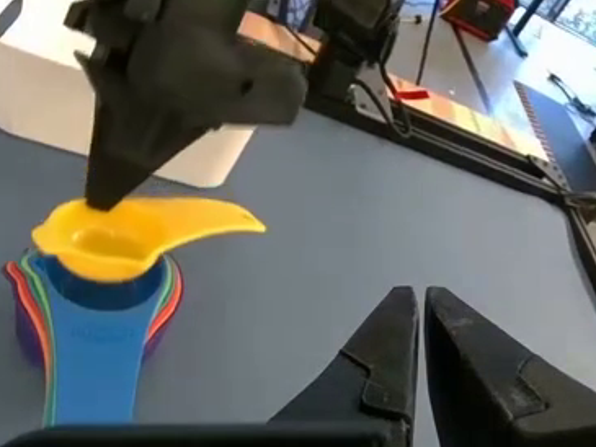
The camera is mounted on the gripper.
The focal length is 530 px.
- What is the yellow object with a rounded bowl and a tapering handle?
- It is a yellow plastic measuring cup or scoop.
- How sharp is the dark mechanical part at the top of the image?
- Somewhat blurred
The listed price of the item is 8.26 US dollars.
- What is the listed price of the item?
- 8.26 US dollars
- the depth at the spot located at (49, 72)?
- 38.7 centimeters.
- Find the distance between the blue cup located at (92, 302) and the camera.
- 27.8 centimeters.
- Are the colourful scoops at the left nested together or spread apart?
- Mostly nested together
